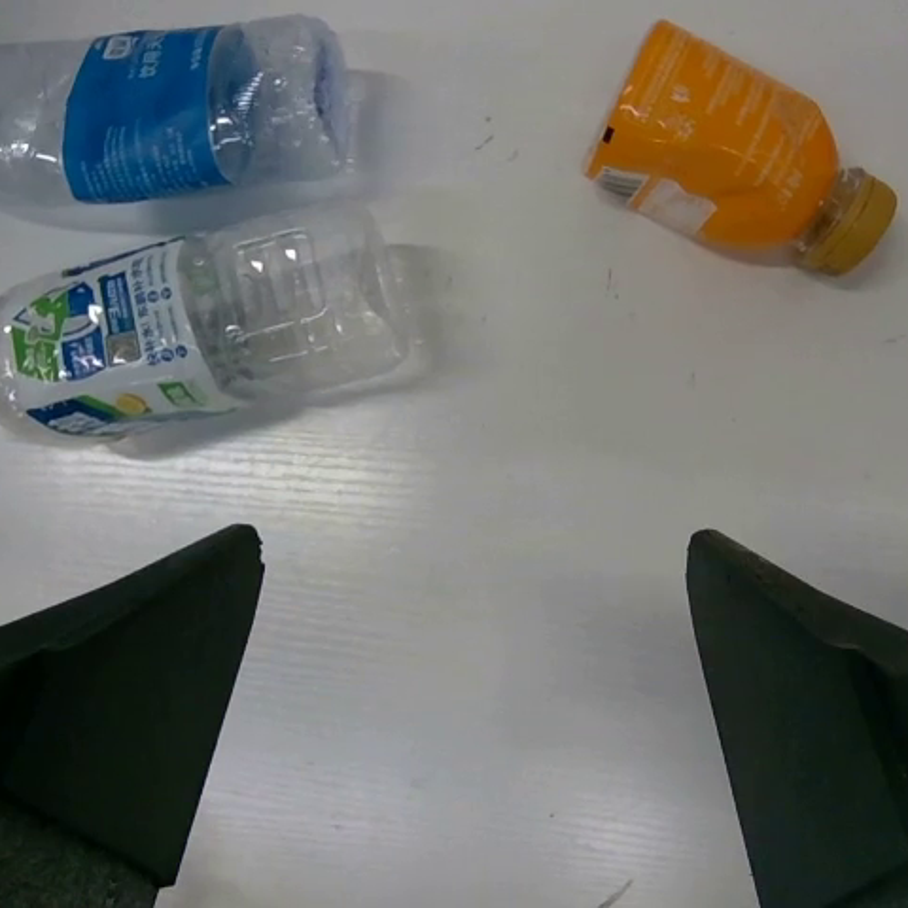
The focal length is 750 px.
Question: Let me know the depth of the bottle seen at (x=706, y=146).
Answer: 26.8 cm.

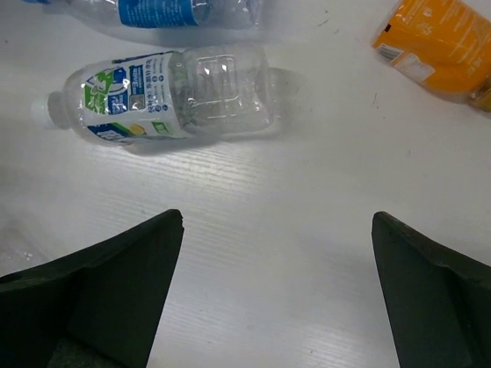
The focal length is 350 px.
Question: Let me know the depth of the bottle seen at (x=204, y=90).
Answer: 26.4 cm.

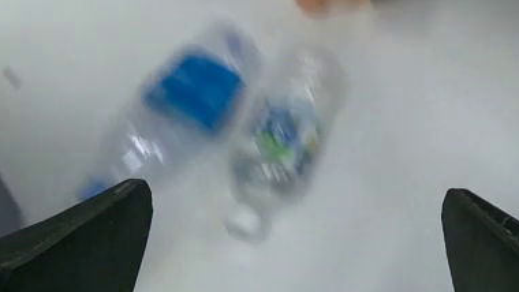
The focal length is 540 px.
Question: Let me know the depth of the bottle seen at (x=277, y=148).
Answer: 46.1 cm.

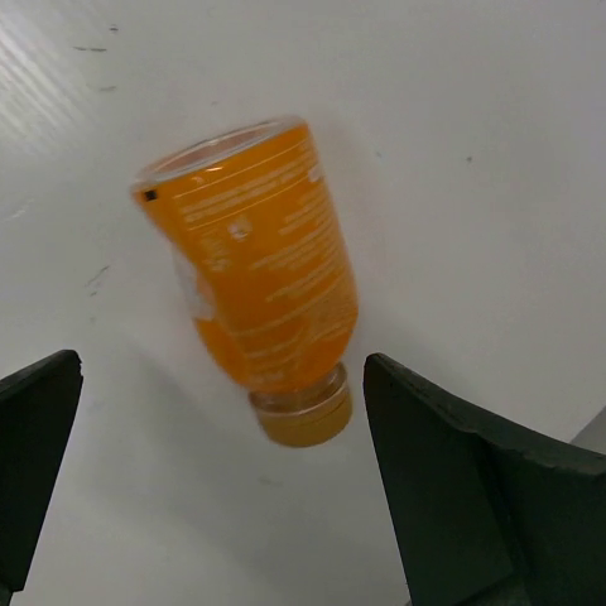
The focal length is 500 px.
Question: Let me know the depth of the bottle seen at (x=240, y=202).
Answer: 14.1 cm.

